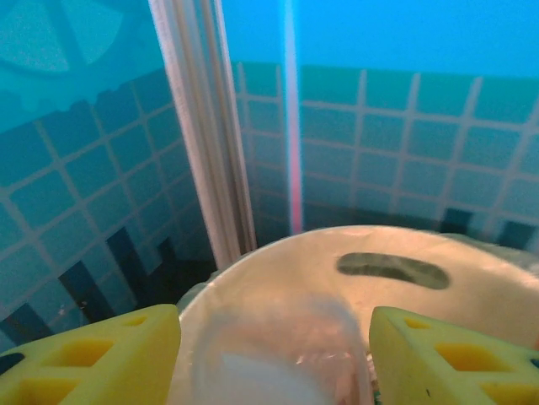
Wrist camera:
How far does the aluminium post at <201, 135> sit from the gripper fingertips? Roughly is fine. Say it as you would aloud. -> twenty-six centimetres
